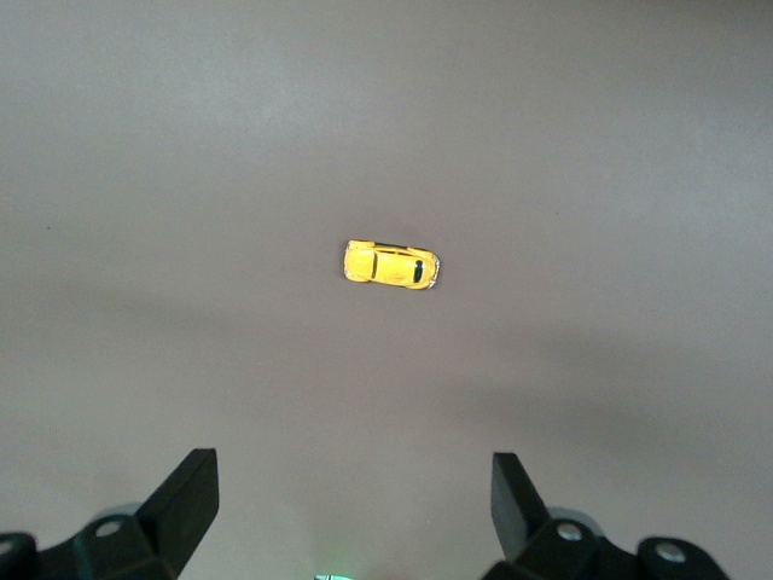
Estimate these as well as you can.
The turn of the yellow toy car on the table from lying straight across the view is 6 deg.
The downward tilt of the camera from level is 77 deg.
